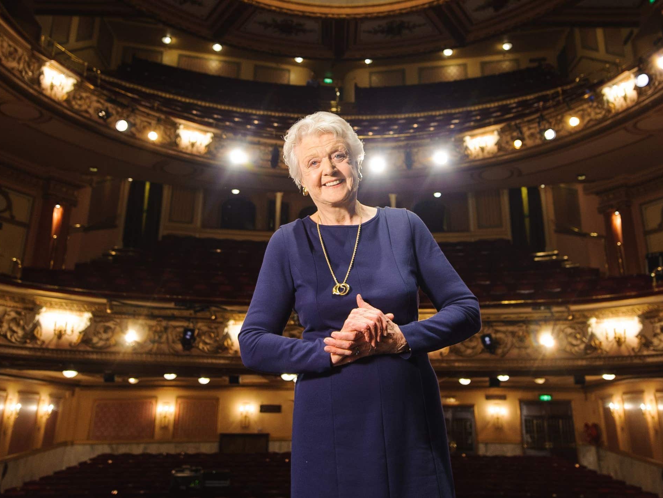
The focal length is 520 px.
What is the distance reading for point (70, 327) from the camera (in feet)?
25.9

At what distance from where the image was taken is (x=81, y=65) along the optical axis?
1413 centimetres

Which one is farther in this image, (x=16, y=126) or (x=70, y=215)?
(x=70, y=215)

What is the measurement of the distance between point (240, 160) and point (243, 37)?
438 centimetres

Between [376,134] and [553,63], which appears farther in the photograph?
[553,63]

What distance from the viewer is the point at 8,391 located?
9589mm

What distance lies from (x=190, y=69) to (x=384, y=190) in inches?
354

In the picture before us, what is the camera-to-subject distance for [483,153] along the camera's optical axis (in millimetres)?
11157

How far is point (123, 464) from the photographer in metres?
9.84

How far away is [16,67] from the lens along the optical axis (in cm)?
820

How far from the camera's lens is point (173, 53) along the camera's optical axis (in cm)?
1762

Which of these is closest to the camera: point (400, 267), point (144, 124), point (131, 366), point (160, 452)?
point (400, 267)

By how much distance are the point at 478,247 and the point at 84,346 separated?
10.7 m

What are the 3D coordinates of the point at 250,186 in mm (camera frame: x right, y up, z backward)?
(-1971, 1512, -12686)

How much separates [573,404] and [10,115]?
45.2ft

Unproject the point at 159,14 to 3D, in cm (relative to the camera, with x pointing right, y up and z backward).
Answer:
(-402, 549, -1218)

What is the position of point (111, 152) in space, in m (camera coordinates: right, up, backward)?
(-4.50, 1.97, -10.66)

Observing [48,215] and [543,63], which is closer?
[48,215]

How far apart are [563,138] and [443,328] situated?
10.4m

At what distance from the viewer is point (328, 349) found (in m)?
0.97

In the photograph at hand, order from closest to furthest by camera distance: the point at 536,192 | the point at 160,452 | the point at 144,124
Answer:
1. the point at 144,124
2. the point at 160,452
3. the point at 536,192

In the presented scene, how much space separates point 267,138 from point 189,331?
5.17m

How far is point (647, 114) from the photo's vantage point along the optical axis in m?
8.91
